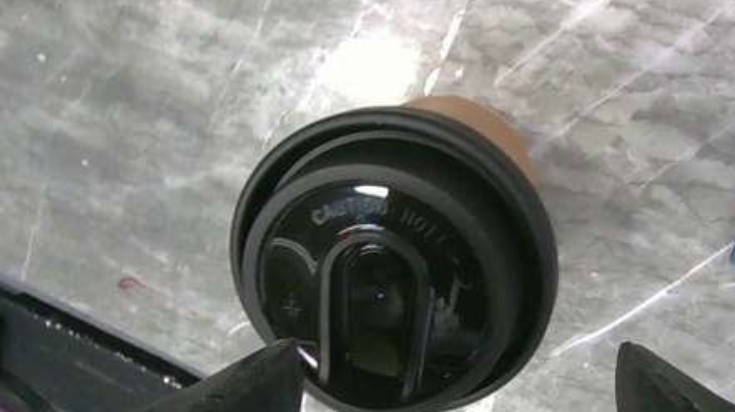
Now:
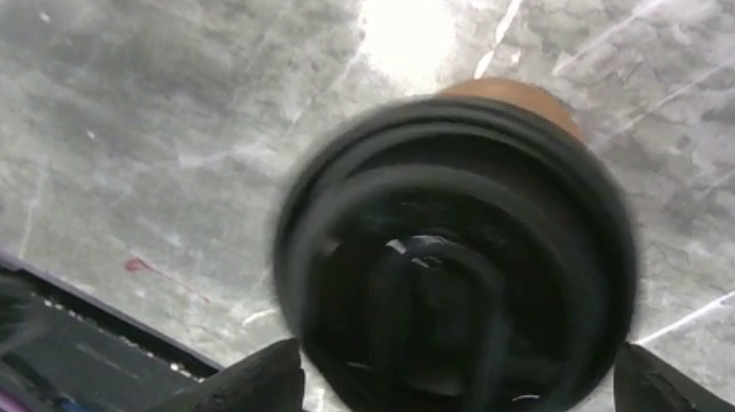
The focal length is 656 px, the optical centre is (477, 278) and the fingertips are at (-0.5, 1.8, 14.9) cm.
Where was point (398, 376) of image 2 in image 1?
[343, 356]
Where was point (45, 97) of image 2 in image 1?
[43, 129]
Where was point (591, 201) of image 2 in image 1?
[503, 193]
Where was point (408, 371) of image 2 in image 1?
[352, 351]
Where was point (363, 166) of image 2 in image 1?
[304, 170]
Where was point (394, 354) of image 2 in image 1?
[340, 336]
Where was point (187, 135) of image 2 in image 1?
[170, 158]
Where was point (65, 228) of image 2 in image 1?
[63, 250]
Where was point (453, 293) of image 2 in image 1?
[388, 280]
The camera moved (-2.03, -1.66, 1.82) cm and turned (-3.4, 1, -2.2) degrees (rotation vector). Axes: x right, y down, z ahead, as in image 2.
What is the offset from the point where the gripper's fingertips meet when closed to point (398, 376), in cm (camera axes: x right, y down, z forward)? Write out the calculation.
Same point in image 1: (343, 356)
Lens distortion: small
Corrected for the turn = (343, 356) rotated by (3.4, -1, 2.2) degrees = (330, 312)
Shift in x = 330 - 398 = -68 px
Pixels from centre = 330 - 477 = -147 px
Depth = (focal length × move right - pixels from centre × move ahead) / shift = (656 × (-2.03) - (-147) × 1.82) / (-68) = (-1331.68 - (-267.54)) / (-68) = -1064.14 / (-68) = 15.6 cm
Right of the camera = (x - centre x) × depth / focal length = (398 - 477) × 15.6 / 656 = -1.9 cm
Down from the camera = (y - centre y) × depth / focal length = (376 - 278) × 15.6 / 656 = 2.3 cm
Offset = (right, down, depth) - fingertips = (-1.9, 2.3, 15.6) - (-0.5, 1.8, 14.9) = (-1.4, 0.5, 0.7) cm
Between the fingers? yes
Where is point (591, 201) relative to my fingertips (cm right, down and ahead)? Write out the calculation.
Same point in image 1: (503, 193)
Lens distortion: small
Corrected for the turn = (503, 193) rotated by (3.4, -1, 2.2) degrees = (496, 154)
Shift in x = 496 - 591 = -95 px
Pixels from centre = 496 - 477 = 19 px
Depth = (focal length × move right - pixels from centre × move ahead) / shift = (656 × (-2.03) - 19 × 1.82) / (-95) = (-1331.68 - 34.58) / (-95) = -1366.26 / (-95) = 14.4 cm
Right of the camera = (x - centre x) × depth / focal length = (591 - 477) × 14.4 / 656 = 2.5 cm
Down from the camera = (y - centre y) × depth / focal length = (201 - 278) × 14.4 / 656 = -1.7 cm
Offset = (right, down, depth) - fingertips = (2.5, -1.7, 14.4) - (-0.5, 1.8, 14.9) = (3.0, -3.5, -0.5) cm
Between the fingers? no
